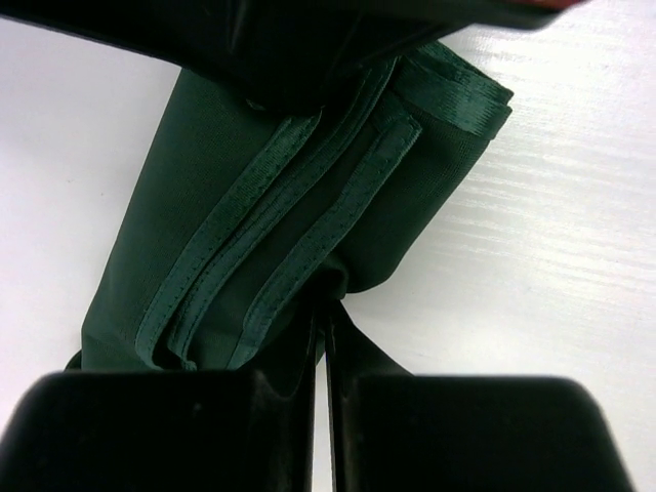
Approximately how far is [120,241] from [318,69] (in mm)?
89

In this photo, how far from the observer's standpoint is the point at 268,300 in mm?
118

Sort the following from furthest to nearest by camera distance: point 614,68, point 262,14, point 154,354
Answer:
1. point 154,354
2. point 614,68
3. point 262,14

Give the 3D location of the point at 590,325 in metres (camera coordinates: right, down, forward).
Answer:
(0.091, 0.027, 0.138)

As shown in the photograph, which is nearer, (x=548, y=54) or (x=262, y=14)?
(x=262, y=14)

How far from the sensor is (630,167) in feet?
0.374

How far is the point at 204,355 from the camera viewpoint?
0.431 ft

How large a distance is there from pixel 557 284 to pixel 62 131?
0.181m

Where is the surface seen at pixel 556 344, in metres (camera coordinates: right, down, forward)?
(0.082, 0.035, 0.144)

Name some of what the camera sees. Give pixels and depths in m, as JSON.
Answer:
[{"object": "dark green napkin", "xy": [308, 183], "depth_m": 0.109}]

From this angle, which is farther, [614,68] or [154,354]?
[154,354]

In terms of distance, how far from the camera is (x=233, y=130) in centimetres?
10.6

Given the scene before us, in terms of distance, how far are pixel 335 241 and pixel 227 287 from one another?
3.5 centimetres

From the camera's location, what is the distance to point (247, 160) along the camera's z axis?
4.19 inches

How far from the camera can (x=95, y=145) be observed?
5.63 inches

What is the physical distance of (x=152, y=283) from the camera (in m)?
0.124

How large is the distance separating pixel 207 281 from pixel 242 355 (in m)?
0.027

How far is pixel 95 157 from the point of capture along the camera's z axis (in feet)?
0.477
